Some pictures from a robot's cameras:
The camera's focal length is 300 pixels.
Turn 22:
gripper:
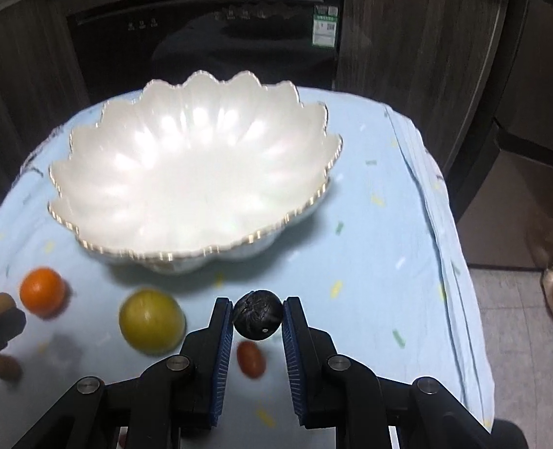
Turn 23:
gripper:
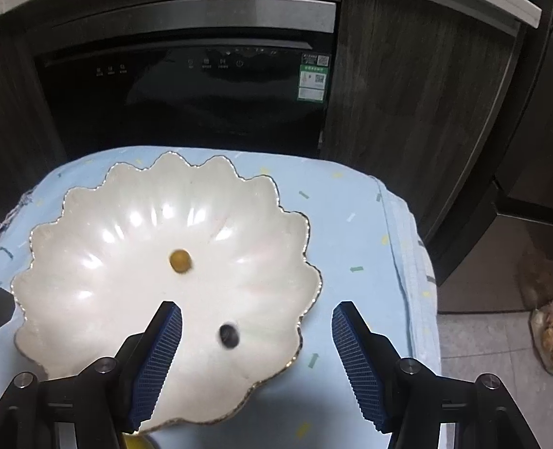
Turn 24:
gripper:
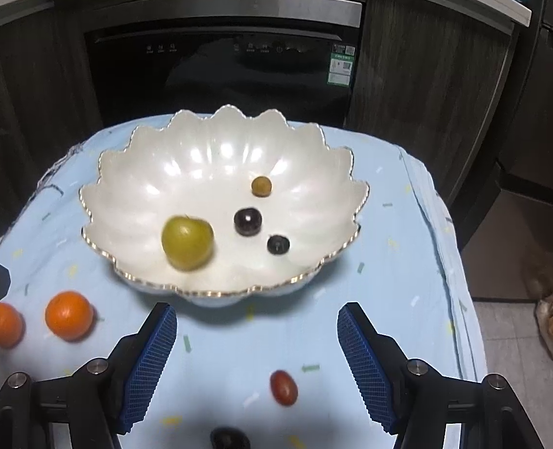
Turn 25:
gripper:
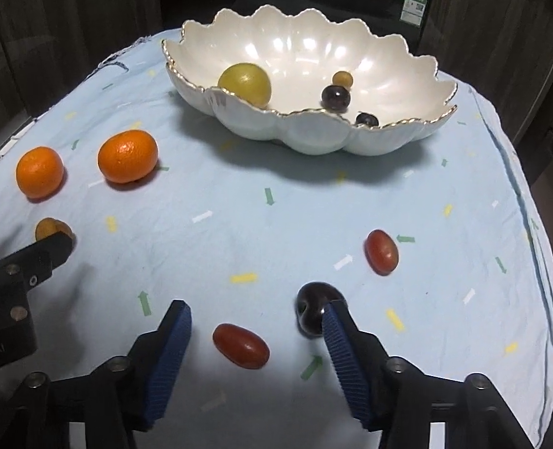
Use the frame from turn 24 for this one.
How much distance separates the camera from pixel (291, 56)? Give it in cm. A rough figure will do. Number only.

50

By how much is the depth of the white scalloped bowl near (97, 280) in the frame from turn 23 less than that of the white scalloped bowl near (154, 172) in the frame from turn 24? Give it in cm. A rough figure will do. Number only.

7

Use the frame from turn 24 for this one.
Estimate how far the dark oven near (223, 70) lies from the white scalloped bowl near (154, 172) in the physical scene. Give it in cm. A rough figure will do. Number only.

31

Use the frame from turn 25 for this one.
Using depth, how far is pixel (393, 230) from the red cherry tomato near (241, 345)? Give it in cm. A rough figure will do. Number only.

13

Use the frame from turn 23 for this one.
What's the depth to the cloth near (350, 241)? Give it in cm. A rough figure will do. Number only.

33

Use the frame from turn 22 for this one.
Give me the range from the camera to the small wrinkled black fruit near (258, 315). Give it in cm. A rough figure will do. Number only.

12

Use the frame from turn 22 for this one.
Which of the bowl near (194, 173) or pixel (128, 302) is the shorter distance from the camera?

pixel (128, 302)

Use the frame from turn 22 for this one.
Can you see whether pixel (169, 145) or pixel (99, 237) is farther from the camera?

pixel (169, 145)

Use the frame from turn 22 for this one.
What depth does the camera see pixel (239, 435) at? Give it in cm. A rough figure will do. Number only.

16

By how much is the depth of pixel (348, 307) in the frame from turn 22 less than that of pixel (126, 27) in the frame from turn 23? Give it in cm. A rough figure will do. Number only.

14

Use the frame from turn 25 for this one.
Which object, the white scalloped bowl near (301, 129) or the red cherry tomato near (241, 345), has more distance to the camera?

white scalloped bowl

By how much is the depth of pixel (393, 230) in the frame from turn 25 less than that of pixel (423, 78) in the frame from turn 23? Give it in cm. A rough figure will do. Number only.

21

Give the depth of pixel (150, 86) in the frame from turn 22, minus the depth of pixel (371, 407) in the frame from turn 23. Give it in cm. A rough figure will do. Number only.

26

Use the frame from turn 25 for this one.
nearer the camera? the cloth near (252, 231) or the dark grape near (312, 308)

dark grape

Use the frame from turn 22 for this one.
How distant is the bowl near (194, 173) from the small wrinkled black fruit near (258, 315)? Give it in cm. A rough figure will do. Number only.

23

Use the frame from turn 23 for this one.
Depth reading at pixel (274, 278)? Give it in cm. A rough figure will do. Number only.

27

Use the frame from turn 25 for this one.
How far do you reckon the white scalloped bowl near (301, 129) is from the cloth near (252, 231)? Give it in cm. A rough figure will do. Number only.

7

